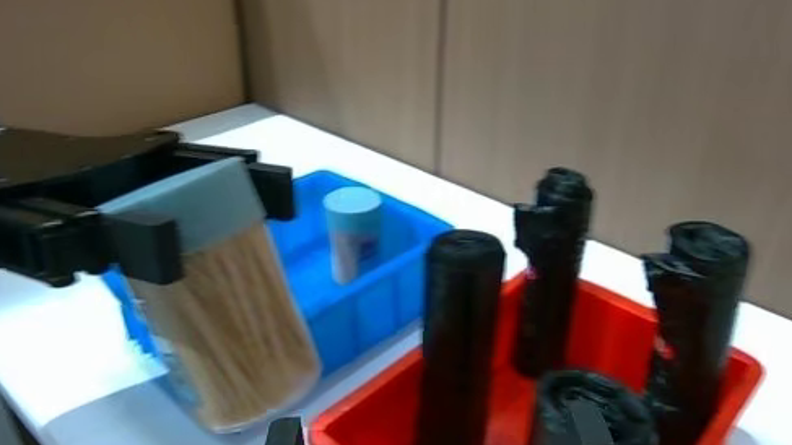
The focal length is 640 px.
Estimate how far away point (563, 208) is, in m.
0.418
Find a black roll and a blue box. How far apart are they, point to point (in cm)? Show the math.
Black roll: at (464, 259), depth ≈ 33.3 cm
Blue box: at (348, 317), depth ≈ 47.6 cm
Difference in the image plane ≈ 9.1 cm
Depth difference = 47.6 - 33.3 = 14.3 cm
Total distance = √(difference in the image plane² + depth difference²) = √(9.1² + 14.3²) = 16.9 cm
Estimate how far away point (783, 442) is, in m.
0.447
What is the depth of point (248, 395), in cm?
20.5
